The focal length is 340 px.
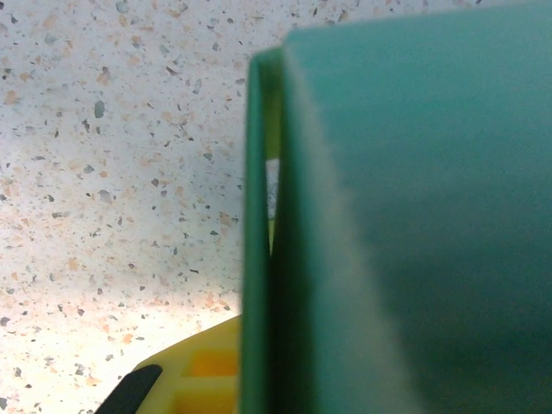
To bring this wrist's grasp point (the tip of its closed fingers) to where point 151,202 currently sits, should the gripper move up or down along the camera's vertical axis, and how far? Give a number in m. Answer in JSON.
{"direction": "up", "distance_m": 0.036}

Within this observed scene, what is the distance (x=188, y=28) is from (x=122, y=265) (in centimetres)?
8.3

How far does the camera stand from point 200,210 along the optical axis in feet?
0.38

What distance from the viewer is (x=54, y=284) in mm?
113

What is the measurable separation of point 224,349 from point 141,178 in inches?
2.67

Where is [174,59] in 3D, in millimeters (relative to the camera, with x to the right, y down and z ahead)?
(-34, -49, 111)

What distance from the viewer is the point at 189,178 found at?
115 mm

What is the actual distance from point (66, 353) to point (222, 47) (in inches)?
4.63

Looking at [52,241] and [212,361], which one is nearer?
[212,361]

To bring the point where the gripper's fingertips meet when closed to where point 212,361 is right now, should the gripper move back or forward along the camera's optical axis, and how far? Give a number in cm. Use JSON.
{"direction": "back", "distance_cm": 2.2}

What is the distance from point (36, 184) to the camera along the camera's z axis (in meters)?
0.11

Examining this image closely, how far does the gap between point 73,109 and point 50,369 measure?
8.9 centimetres

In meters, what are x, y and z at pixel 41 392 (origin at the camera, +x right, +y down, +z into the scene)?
(-0.081, 0.064, 0.115)

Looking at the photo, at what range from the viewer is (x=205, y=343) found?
7.1 cm

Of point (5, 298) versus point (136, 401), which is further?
point (5, 298)

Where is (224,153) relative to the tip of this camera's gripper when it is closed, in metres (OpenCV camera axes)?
(-0.019, -0.052, 0.023)

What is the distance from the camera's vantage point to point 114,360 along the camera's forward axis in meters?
0.12

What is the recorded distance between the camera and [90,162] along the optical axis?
11.1 cm

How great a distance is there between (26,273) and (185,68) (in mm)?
87

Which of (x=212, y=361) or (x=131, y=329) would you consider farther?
(x=131, y=329)

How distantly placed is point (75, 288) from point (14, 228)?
28mm

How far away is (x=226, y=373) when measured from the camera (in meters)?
0.07

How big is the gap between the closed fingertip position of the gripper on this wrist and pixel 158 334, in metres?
0.05

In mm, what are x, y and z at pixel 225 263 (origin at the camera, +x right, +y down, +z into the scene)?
(-18, 20, 119)

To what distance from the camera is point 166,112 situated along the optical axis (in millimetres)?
112
